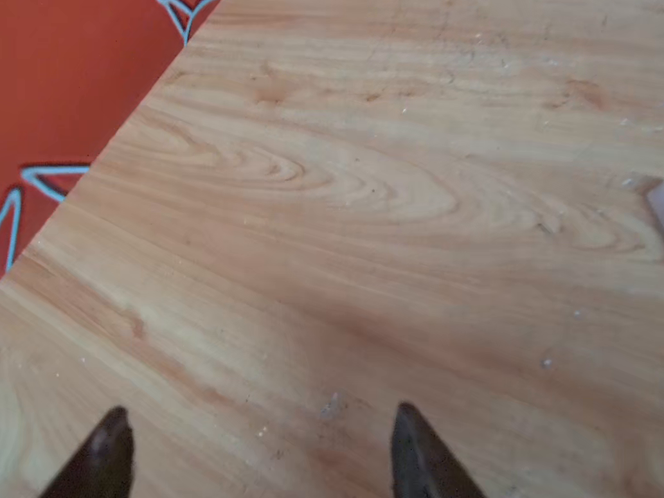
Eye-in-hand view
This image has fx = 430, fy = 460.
**Q: distance between the surface at x=258, y=96 and the surface at x=299, y=353 (mm)?**
174

**How much distance separates the camera from the surface at x=416, y=30 (mm)?**
305

**Quick one: depth of the surface at x=659, y=417 (mm)?**
184

**Which is nearest the camera out of the surface at x=296, y=121 and the surface at x=339, y=281?**
surface at x=339, y=281

**Give me the direct distance from the surface at x=339, y=281 to the surface at x=416, y=30. Give it in mm.**
188

**Tell me which of the surface at x=258, y=96 and the surface at x=40, y=324 is more distant from the lens.**
surface at x=258, y=96

**Judge whether the surface at x=299, y=353 lies more than 300 mm away from the camera. Yes or no?**
no

